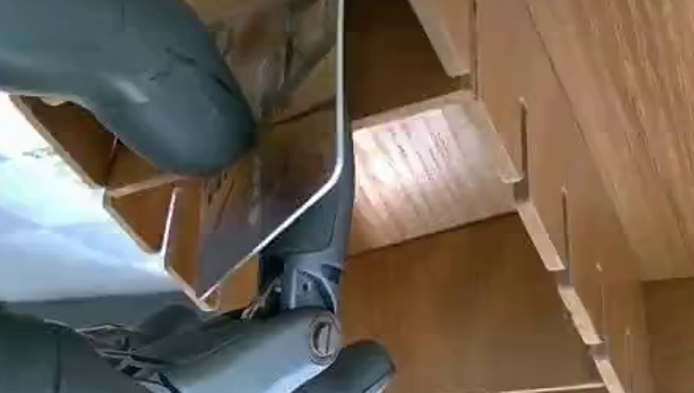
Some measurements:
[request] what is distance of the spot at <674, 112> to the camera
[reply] 18.0 cm.
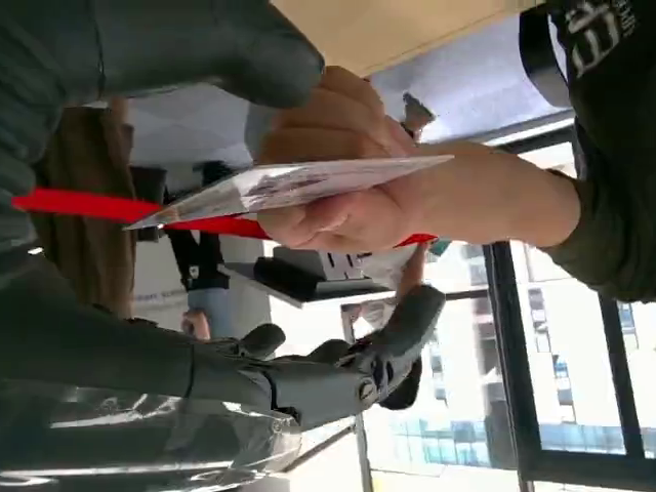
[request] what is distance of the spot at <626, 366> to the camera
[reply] 244.7 cm.
